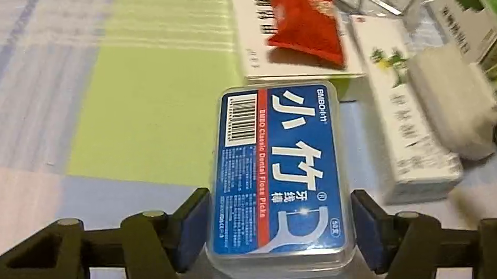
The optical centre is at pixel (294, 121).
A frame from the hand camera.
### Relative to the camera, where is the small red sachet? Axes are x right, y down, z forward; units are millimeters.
(13, -52, 219)

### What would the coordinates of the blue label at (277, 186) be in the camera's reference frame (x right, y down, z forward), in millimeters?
(-2, 30, 141)

